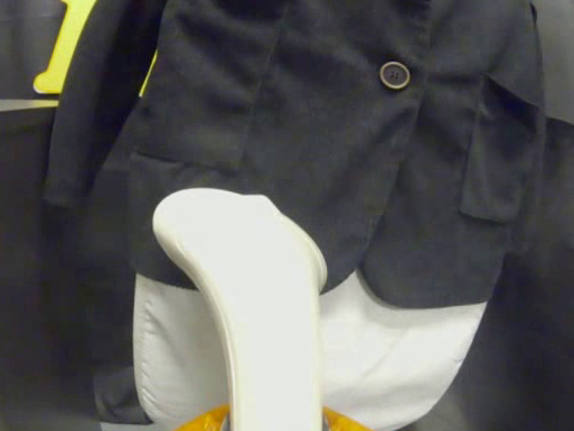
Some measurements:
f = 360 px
(1) Could you estimate how far the jacket @ 330,81 is from the camera? No need to be exact.
Solution: Around 236 mm.
(2) What's the distance from my viewpoint to the flap pocket @ 218,69? No need to be exact.
Solution: Around 219 mm.
(3) Does the gap between the lens and the spot at pixel 346,112 exceed 600 mm? Reply YES or NO.
Solution: NO.
(4) Please report the distance between the lens and the spot at pixel 156,315. No need to be exact.
Solution: Around 220 mm.
(5) the spot at pixel 354,130 further than 420 mm from cam
Reply YES or NO.
Solution: NO.
